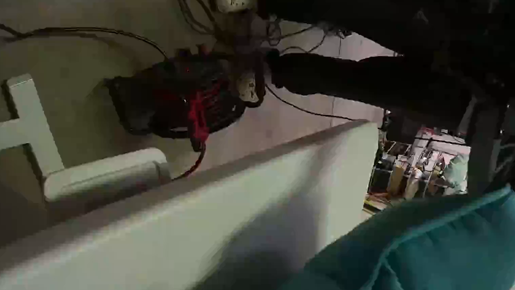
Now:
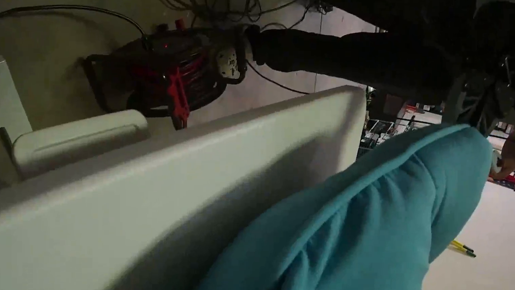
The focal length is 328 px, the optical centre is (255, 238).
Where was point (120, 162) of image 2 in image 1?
[138, 210]
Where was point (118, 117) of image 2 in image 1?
[137, 155]
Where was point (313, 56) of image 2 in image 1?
[331, 80]
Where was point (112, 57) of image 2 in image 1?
[135, 79]
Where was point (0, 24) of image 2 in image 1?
[27, 43]
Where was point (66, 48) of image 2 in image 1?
[91, 69]
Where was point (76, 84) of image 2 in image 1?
[100, 104]
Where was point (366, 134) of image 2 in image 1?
[383, 156]
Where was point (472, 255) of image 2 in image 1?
hidden
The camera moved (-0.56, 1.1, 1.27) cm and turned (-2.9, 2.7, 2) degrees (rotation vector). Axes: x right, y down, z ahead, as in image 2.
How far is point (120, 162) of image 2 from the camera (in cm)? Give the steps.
Same point in image 1: (138, 210)
Lens distortion: small
With the camera's turn undone = (138, 210) rotated by (2.9, -2.7, -2) degrees = (118, 197)
Parallax in y = 197 - 162 = 35 px
Pixels from centre = 197 - 238 = -41 px
Depth = (focal length * move down - pixels from centre * move ahead) / parallax = (328 * 1.1 - (-41) * 1.27) / 35 = (360.8 - (-52.07)) / 35 = 412.87 / 35 = 11.8 cm
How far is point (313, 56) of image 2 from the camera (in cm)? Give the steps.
Same point in image 1: (331, 80)
Lens distortion: too large to triangulate
Estimated depth: about 115.7 cm
